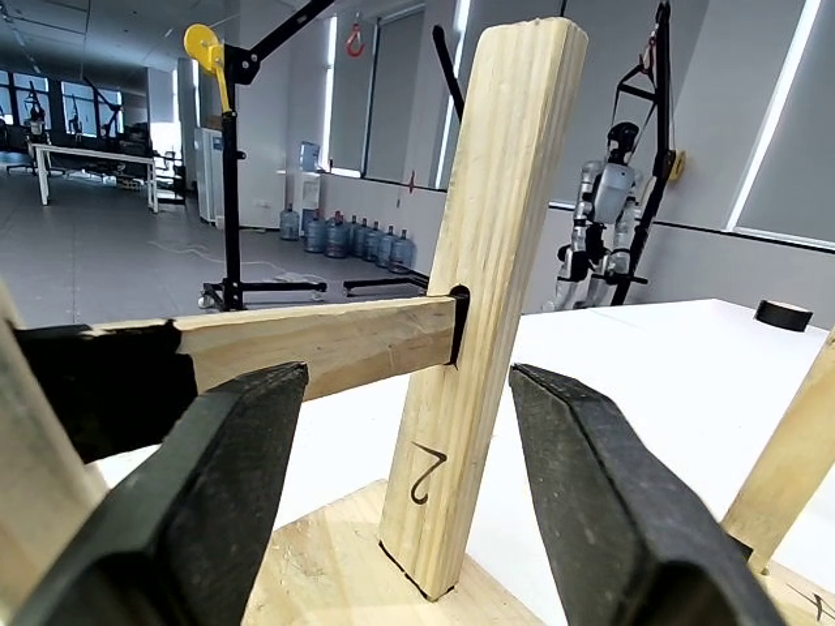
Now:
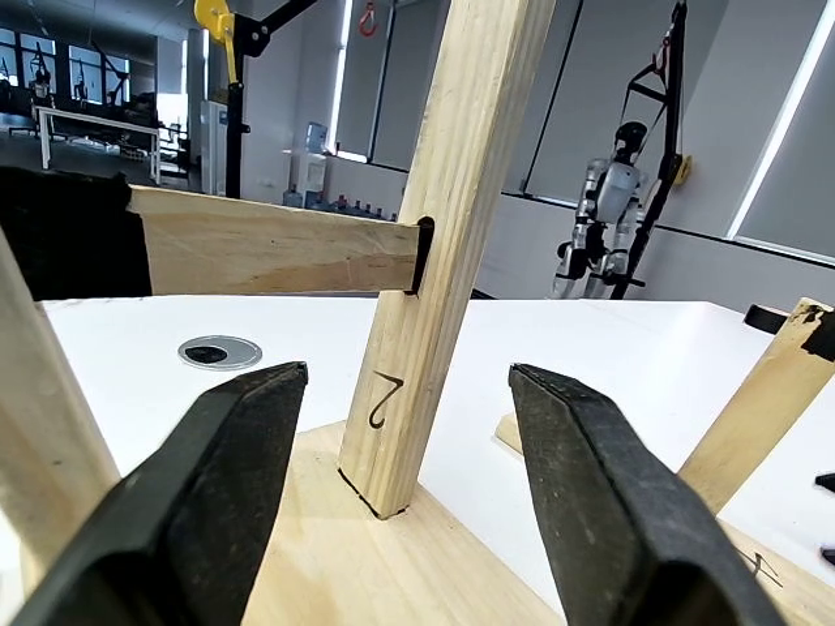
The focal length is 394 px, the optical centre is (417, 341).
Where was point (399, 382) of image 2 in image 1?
[442, 457]
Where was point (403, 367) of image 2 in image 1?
[445, 440]
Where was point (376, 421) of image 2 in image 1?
[419, 497]
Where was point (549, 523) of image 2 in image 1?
on the gripper
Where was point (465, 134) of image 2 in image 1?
[497, 204]
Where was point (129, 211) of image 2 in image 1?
[179, 353]
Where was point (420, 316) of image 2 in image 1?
[461, 388]
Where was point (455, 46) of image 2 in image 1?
[481, 113]
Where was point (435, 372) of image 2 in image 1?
[478, 445]
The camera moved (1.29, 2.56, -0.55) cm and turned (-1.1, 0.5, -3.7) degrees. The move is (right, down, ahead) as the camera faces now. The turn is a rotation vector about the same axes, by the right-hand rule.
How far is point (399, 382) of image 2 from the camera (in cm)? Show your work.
Same point in image 1: (442, 457)
Lens distortion: small
Corrected for the turn = (442, 457) rotated by (1.1, -0.5, 3.7) degrees = (431, 450)
Shift in y = 450 - 382 = 68 px
Pixels from centre = 450 - 341 = 109 px
Depth = (focal length × move down - pixels from centre × move ahead) / shift = (394 × 2.56 - 109 × (-0.55)) / 68 = (1008.64 - (-59.95)) / 68 = 1068.59 / 68 = 15.7 cm
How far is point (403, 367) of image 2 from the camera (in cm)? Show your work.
Same point in image 1: (445, 440)
Lens distortion: small
Corrected for the turn = (445, 440) rotated by (1.1, -0.5, 3.7) degrees = (435, 433)
Shift in y = 433 - 367 = 66 px
Pixels from centre = 433 - 341 = 92 px
Depth = (focal length × move down - pixels from centre × move ahead) / shift = (394 × 2.56 - 92 × (-0.55)) / 66 = (1008.64 - (-50.6)) / 66 = 1059.24 / 66 = 16.0 cm
